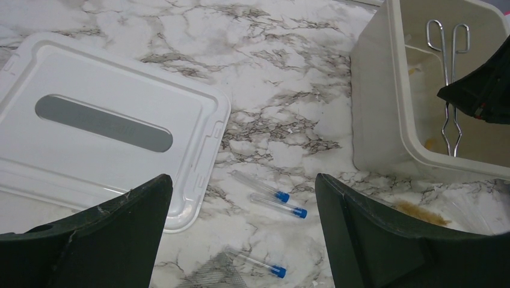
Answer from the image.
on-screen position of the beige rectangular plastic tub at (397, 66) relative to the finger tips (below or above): above
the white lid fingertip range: 11.2 inches
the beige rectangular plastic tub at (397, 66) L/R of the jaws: right
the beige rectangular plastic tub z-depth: 12.5 inches
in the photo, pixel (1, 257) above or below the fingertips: below
